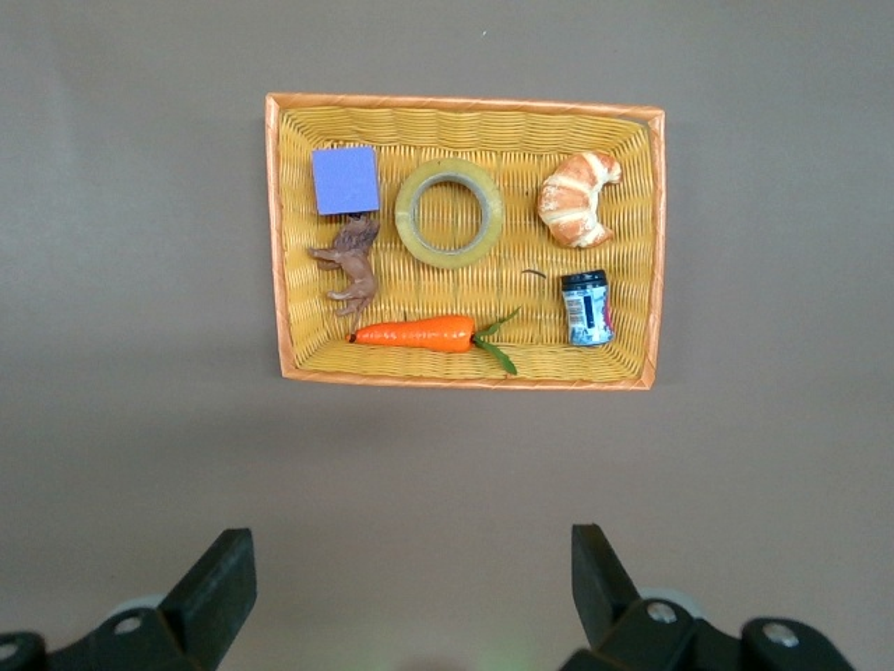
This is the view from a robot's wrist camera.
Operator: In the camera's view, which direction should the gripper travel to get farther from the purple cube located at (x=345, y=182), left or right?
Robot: Right
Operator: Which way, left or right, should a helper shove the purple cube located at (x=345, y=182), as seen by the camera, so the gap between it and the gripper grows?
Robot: Left
